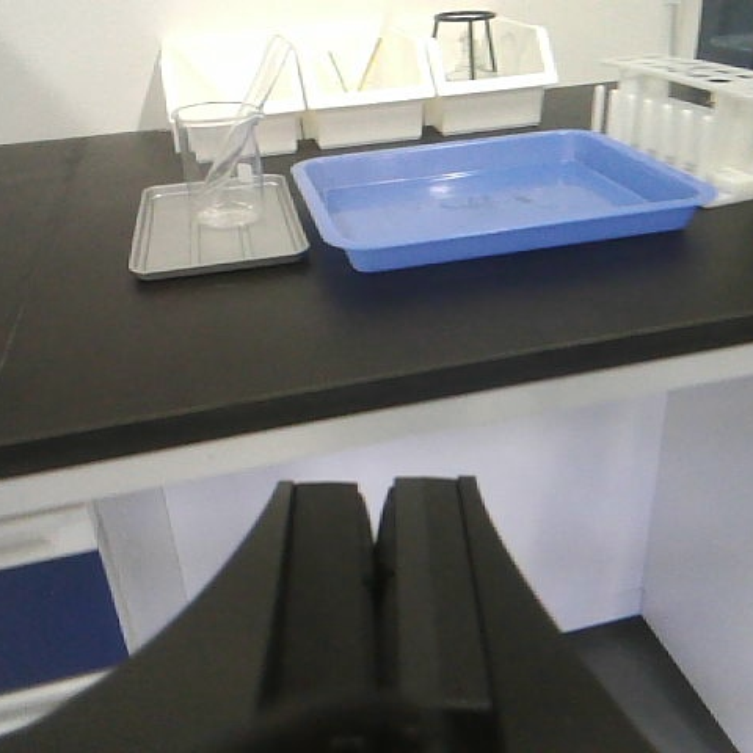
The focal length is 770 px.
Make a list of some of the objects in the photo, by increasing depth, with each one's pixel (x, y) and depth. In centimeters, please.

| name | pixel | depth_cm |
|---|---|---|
| silver metal tray | [162, 247] | 68.5 |
| glass beaker | [221, 167] | 69.5 |
| blue plastic tray | [461, 200] | 76.1 |
| white plastic bin | [510, 96] | 97.9 |
| white plastic bin | [363, 85] | 100.4 |
| white plastic bin | [210, 66] | 107.9 |

